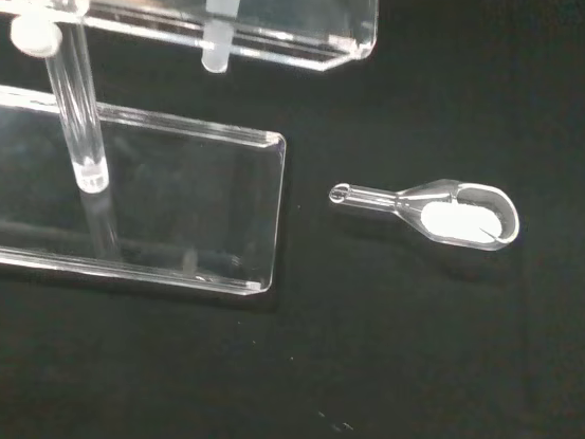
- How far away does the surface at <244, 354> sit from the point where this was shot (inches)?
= 12.6
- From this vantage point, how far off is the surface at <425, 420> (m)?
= 0.325
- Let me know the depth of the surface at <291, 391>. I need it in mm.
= 318
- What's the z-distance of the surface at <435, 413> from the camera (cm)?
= 32.7
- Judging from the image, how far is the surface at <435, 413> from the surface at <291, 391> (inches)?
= 2.9
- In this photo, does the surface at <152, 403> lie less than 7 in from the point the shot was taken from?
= No.
